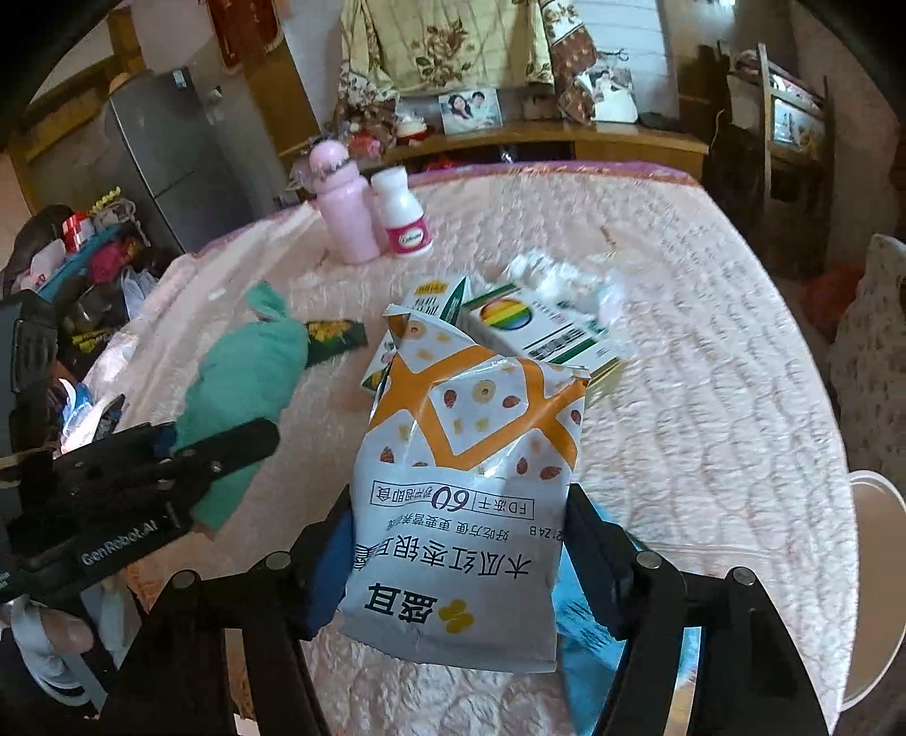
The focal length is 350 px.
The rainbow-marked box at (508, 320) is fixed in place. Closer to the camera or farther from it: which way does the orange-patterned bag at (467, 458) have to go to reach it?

farther

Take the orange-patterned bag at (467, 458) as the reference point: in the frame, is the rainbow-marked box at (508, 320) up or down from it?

up

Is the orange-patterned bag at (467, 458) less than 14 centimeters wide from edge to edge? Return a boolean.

true

